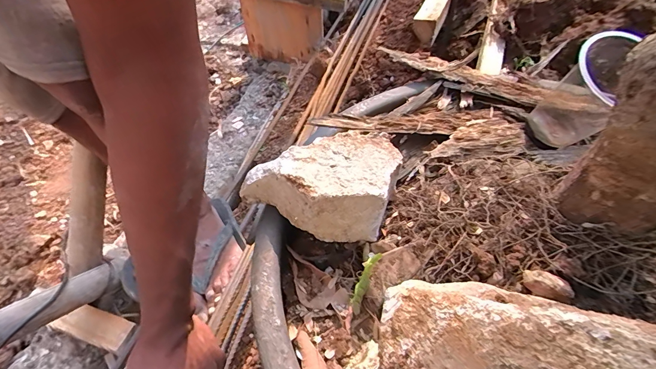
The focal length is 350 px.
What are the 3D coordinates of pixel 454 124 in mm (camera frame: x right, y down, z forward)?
(153, -73, 419)

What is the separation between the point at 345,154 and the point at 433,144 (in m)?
0.123

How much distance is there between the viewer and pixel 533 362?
15.1 centimetres

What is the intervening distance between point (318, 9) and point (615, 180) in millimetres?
1011

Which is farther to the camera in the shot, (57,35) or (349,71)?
(349,71)

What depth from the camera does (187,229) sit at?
0.321 meters

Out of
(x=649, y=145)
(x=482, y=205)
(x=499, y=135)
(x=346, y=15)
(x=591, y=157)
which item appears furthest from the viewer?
(x=346, y=15)

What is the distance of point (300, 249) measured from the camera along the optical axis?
13.44 inches

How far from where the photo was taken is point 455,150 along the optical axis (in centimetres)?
39.3

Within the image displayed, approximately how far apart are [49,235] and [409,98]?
0.936m

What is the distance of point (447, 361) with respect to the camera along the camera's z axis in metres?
0.163

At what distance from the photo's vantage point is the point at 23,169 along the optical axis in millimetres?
1004

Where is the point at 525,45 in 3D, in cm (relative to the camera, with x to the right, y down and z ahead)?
(35.2, -24.7, 61.6)

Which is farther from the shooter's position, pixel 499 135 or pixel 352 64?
pixel 352 64

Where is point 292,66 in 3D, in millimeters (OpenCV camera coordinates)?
(-127, -428, 1261)

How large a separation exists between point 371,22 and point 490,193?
0.924 metres

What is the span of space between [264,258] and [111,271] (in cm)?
56.7

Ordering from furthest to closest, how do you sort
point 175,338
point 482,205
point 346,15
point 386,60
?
1. point 346,15
2. point 386,60
3. point 175,338
4. point 482,205

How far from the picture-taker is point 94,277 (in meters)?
0.679

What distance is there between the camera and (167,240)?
31.2cm

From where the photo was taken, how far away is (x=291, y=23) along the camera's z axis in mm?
1137

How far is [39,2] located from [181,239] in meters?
0.203

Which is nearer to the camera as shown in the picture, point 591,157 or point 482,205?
point 591,157
